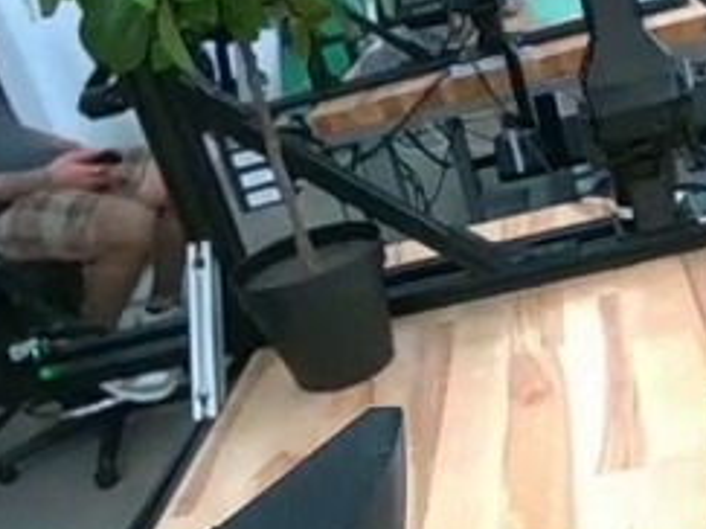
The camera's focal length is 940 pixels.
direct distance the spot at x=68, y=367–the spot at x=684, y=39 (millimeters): 1275
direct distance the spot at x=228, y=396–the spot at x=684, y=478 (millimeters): 398
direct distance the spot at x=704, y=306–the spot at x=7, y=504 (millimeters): 2280
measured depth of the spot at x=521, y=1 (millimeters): 2099
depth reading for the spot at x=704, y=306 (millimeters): 653
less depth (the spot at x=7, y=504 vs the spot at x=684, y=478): spot at x=684, y=478
